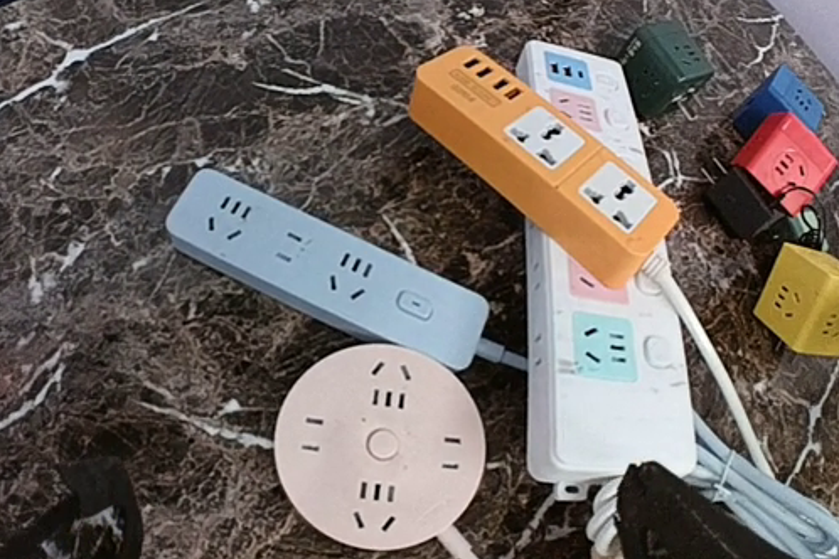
Operator: To reach the yellow socket cube at pixel (x=812, y=302) starting at the green socket cube at pixel (x=666, y=66), which would be the wrong way to move in the image, left or right? Answer in JSON.
Robot: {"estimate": "left"}
Operator: If a tool sweeps the green socket cube at pixel (x=666, y=66) rightward in the camera image, does the green socket cube at pixel (x=666, y=66) get closer to the yellow socket cube at pixel (x=812, y=302)? Answer in JSON.
Robot: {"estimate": "yes"}
Operator: Suppose a hand presses on the camera-view right side of the red socket cube at pixel (x=782, y=157) and shoves it sideways; will the red socket cube at pixel (x=782, y=157) go away from the gripper or toward the gripper? Answer in JSON.
Robot: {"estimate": "toward the gripper"}
